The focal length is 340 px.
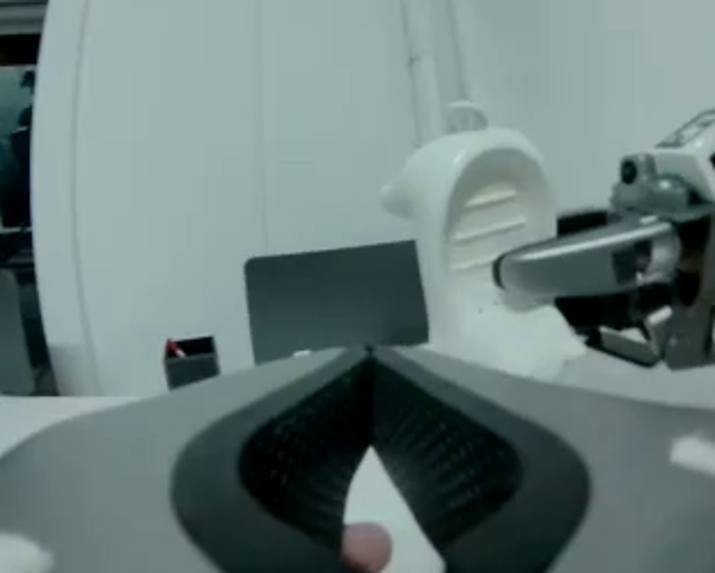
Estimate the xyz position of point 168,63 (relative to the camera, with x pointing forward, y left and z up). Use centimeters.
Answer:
(66.2, 48.0, 52.2)

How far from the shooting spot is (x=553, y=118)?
88.9cm

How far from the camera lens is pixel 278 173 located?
844mm

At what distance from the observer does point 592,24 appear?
68.4 centimetres

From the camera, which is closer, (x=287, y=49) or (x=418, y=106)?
(x=287, y=49)

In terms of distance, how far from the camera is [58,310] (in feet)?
2.169

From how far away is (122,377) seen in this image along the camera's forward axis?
768mm

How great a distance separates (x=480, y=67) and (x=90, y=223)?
1247 millimetres

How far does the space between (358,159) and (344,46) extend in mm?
354

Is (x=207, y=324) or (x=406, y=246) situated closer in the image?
(x=406, y=246)

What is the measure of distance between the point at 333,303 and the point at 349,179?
1.346ft

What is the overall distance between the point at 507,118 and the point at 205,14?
100.3 cm

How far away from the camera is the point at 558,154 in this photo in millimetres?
916

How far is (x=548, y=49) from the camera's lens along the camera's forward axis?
2.679 ft

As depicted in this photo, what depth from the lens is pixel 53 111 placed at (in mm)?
564

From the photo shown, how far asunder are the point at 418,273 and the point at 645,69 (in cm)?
81.2

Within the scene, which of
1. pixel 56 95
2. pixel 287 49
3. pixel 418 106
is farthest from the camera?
pixel 418 106

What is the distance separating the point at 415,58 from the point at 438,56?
89 mm

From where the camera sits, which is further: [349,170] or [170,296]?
[349,170]

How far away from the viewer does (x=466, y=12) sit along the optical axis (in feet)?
3.047

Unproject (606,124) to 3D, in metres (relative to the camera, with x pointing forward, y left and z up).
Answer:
(0.769, -0.706, 0.404)

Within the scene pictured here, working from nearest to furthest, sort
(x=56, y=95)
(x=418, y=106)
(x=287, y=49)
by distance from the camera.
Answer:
(x=56, y=95), (x=287, y=49), (x=418, y=106)

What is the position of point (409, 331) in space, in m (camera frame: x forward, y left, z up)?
(0.770, -0.111, -0.098)
